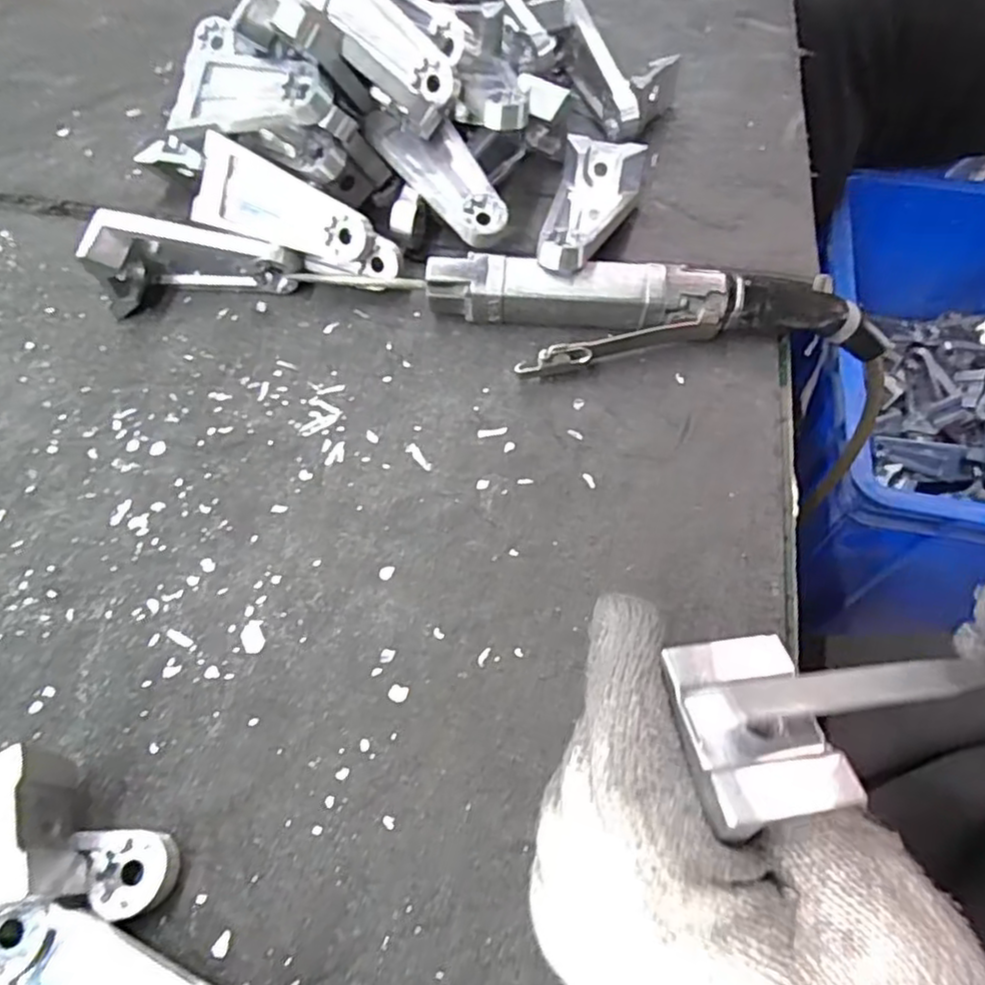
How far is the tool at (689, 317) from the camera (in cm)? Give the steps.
Edge pixels: (434, 311), (880, 334)
Real size parallel to the image plane ~ 21.8 cm
Size in pixels = sqrt((880 - 434)**2 + (334 - 311)**2) = 447 px
Focal length ~ 650 px
Depth = focal length * real size / size in pixels = 650 * 21.8 / 447 = 31.7 cm
